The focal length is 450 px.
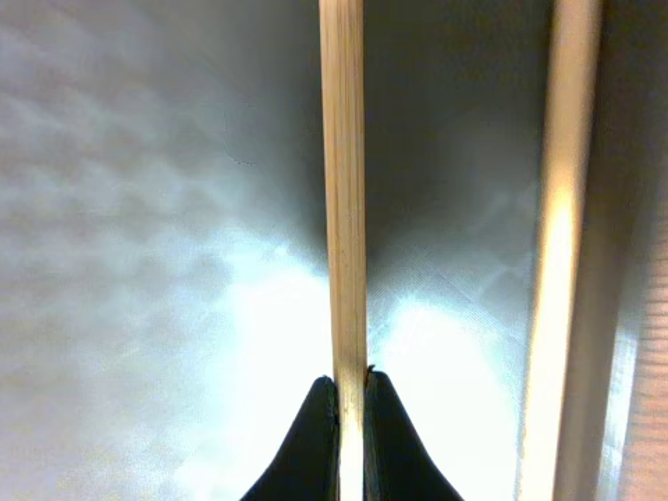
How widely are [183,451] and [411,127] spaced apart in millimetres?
127

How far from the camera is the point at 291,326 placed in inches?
5.17

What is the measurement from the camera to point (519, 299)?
11.9 centimetres

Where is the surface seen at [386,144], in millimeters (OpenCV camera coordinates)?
(13, -26, 112)

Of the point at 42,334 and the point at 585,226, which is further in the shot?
the point at 42,334

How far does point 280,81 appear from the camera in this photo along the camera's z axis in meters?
0.111

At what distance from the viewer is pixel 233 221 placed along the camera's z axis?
124mm

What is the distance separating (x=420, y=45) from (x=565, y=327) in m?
0.082

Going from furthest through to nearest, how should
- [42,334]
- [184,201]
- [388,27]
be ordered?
[42,334] > [184,201] > [388,27]

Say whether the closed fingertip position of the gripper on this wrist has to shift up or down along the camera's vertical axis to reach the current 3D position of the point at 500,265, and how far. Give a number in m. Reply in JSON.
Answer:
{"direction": "up", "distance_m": 0.031}

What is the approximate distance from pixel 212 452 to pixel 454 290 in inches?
3.81

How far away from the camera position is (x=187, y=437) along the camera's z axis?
0.149 meters

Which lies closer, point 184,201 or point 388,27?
point 388,27

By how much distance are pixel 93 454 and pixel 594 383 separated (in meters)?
0.164

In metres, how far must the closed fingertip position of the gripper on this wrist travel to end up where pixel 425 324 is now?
0.041

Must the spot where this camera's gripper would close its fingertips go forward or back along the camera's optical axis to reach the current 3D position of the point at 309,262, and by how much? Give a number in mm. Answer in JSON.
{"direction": "forward", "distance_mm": 30}

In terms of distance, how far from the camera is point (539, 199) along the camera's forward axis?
11.0cm

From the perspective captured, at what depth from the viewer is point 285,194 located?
4.71 inches

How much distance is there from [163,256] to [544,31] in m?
0.113

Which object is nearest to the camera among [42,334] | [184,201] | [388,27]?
[388,27]

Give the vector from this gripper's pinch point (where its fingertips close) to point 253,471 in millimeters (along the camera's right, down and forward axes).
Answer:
(-28, 39, 55)

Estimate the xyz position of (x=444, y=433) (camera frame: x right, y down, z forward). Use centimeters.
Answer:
(3.3, 5.5, 13.5)

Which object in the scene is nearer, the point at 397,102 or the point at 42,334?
the point at 397,102

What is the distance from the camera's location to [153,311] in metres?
0.136

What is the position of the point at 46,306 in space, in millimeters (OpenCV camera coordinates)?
(-90, 18, 142)

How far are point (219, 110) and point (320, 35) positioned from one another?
0.032 metres

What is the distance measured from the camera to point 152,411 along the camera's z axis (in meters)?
0.148
